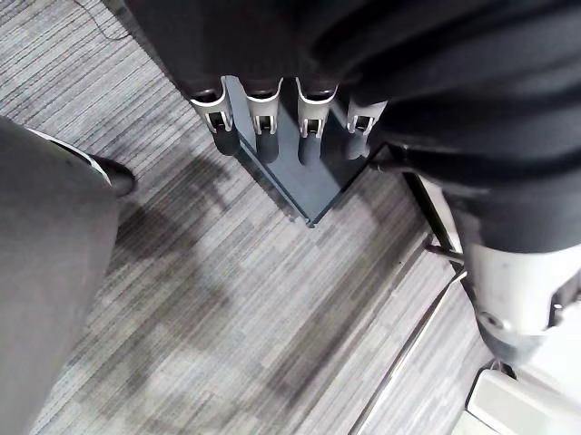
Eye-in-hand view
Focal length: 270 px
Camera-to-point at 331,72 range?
The depth is 7.2 cm.
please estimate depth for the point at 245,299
Looks like 67.6 cm.
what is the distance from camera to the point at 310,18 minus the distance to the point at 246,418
Depth difference is -66.8 cm.
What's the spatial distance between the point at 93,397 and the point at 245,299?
roughly 34.8 cm
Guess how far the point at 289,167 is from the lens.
About 55.0 cm.
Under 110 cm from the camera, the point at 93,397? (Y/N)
Y
